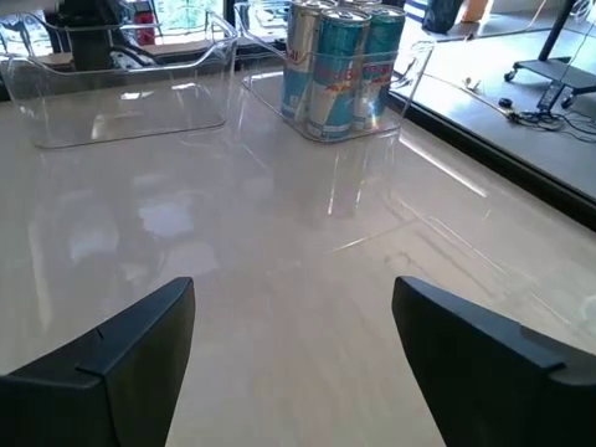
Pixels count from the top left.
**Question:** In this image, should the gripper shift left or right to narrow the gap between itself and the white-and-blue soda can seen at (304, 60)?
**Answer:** right

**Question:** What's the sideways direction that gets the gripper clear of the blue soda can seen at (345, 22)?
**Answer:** left

